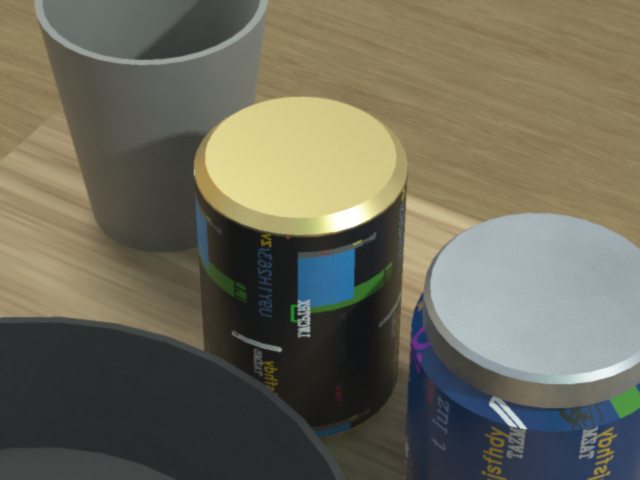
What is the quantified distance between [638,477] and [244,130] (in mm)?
180

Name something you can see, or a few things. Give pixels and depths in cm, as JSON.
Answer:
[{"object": "jar", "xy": [527, 355], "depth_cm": 55.1}, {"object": "cup", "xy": [149, 101], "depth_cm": 66.4}]

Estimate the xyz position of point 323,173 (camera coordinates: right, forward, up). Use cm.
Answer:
(0.1, 59.8, 2.3)

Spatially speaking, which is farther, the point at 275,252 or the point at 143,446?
the point at 143,446

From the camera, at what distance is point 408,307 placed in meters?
0.707

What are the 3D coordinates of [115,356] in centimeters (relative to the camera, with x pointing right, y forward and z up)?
(-7.4, 63.5, -4.2)

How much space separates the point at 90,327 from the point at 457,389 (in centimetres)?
14.6

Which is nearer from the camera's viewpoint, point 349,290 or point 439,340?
point 439,340

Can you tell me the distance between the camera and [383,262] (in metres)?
0.607

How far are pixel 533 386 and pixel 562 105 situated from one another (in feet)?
4.356

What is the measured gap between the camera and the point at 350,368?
0.629m

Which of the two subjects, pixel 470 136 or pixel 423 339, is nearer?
pixel 423 339

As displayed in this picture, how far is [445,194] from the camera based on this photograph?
173.9 cm

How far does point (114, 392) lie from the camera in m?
0.638

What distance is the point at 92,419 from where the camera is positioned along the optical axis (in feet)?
2.105

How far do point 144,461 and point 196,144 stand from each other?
0.128 m

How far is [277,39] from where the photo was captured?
1934 millimetres

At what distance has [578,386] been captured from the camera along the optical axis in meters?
0.546
